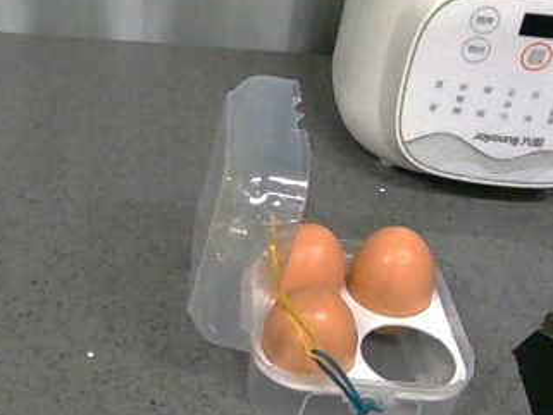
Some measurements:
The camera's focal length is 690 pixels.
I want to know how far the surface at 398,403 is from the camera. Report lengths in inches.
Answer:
12.2 in
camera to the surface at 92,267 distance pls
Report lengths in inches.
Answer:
15.4 in
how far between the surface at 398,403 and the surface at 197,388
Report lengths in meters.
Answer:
0.092 m
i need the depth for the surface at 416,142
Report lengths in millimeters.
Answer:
479 mm
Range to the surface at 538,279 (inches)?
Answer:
17.5 in
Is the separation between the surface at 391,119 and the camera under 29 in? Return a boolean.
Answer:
true
